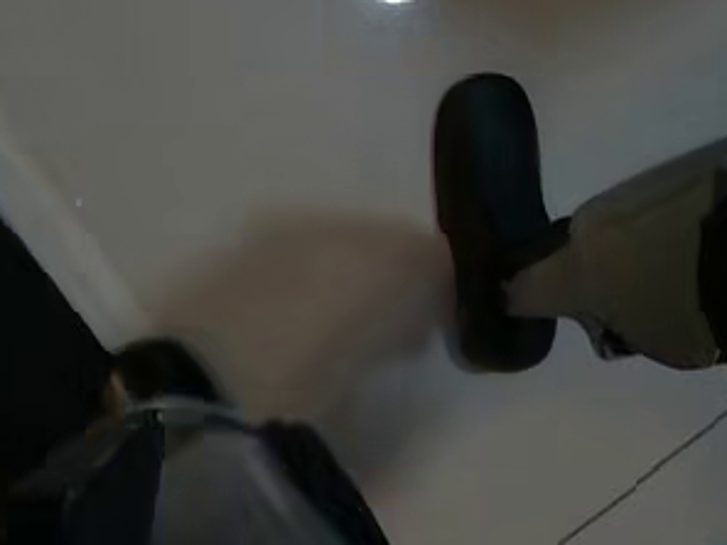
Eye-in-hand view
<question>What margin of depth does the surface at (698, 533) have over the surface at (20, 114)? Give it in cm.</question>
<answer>18.2</answer>
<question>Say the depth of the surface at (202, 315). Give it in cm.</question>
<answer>62.8</answer>
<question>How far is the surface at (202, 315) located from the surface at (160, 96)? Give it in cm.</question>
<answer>13.4</answer>
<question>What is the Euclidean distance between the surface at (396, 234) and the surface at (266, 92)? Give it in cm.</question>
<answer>12.2</answer>
